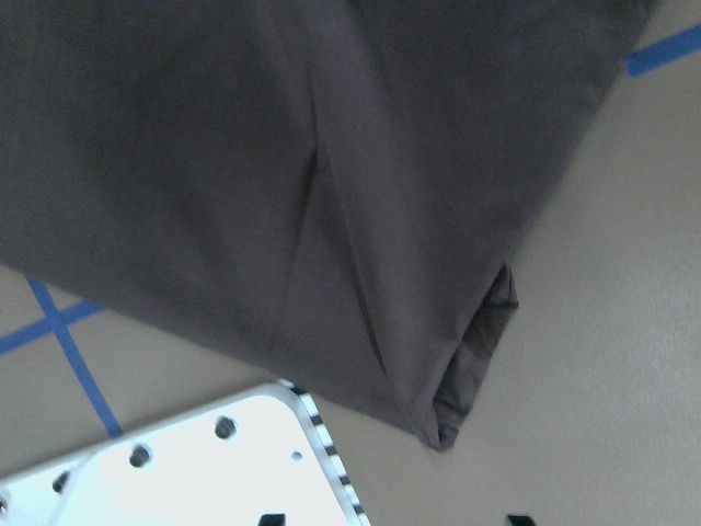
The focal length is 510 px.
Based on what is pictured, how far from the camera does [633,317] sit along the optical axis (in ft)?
0.806

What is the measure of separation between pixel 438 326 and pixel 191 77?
17.9 cm

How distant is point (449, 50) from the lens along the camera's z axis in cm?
23.5

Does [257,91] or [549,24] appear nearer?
[549,24]

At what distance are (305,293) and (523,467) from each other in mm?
150

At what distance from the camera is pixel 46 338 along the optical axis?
306mm

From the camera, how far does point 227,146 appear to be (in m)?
0.261

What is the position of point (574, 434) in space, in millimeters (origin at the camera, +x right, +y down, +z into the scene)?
(116, 90, 263)

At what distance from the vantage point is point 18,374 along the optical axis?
1.033ft

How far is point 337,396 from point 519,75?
0.186 meters

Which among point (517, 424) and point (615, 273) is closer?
point (615, 273)

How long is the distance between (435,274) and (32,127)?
0.235 metres

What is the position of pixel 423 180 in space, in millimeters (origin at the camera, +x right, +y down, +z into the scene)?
(35, -40, 248)

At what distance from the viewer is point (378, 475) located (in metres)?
0.288

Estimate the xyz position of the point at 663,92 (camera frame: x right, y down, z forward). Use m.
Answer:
(0.138, -0.075, 0.224)

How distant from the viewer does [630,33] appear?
22.2cm

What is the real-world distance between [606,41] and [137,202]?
244mm

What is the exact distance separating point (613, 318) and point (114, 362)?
276 mm

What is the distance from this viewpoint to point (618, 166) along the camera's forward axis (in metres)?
0.233

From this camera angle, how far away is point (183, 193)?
27.1 cm
